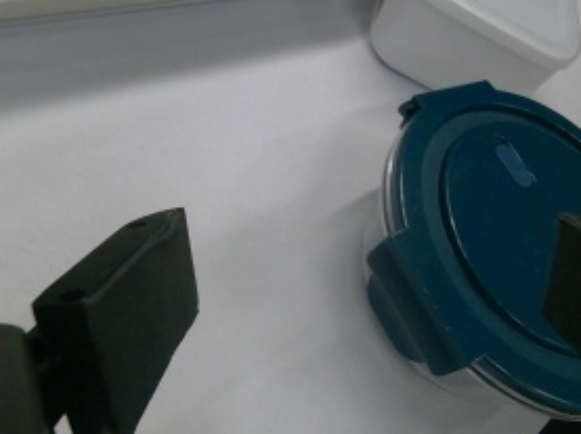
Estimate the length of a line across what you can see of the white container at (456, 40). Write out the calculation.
Physical size ≈ 12.4 cm
Opposite edges: (374, 45), (577, 45)
Apparent size = 577 − 374 = 203 px
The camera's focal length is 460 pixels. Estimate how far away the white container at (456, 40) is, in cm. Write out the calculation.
Distance from the camera = focal length × physical size ÷ apparent size = 460 × 12.4 ÷ 203 = 28.1 cm
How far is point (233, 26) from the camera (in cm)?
26.6
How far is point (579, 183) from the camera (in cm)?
20.7
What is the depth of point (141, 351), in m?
0.081
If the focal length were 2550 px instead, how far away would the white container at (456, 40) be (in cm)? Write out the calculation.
Distance from the camera = focal length × physical size ÷ apparent size = 2550 × 12.4 ÷ 203 = 155.8 cm
